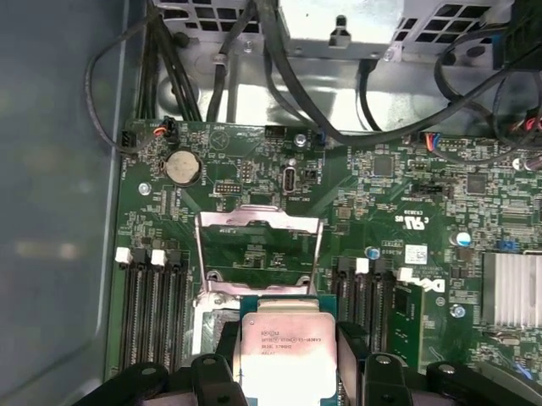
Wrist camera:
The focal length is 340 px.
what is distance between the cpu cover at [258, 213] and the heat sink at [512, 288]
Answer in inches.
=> Measured in 3D, the distance from the cpu cover at [258, 213] to the heat sink at [512, 288] is 6.0 inches.
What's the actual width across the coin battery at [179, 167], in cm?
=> In reality, the coin battery at [179, 167] is 2.3 centimetres wide.
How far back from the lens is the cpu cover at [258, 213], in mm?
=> From the viewpoint of this photo, the cpu cover at [258, 213] is 203 millimetres away.
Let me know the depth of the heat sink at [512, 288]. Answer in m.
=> The camera sees the heat sink at [512, 288] at a depth of 0.191 metres.
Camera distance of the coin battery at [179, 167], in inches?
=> The estimated depth of the coin battery at [179, 167] from the camera is 8.0 inches.
